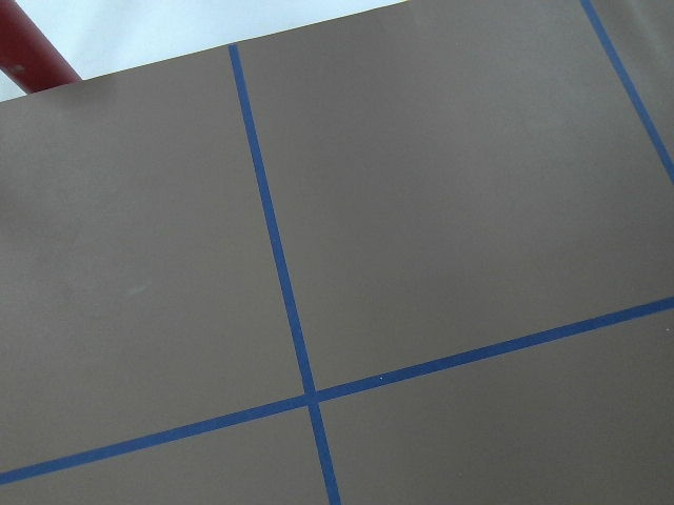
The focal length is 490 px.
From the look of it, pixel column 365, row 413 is 444 millimetres from the camera.
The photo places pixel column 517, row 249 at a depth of 478 millimetres.
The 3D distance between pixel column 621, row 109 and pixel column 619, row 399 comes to 297 millimetres.
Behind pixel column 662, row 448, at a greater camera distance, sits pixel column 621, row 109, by 90 millimetres.
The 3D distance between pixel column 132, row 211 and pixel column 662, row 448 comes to 549 millimetres.
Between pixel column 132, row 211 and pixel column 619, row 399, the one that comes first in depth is pixel column 619, row 399.
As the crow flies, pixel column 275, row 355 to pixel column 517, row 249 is 256 millimetres.
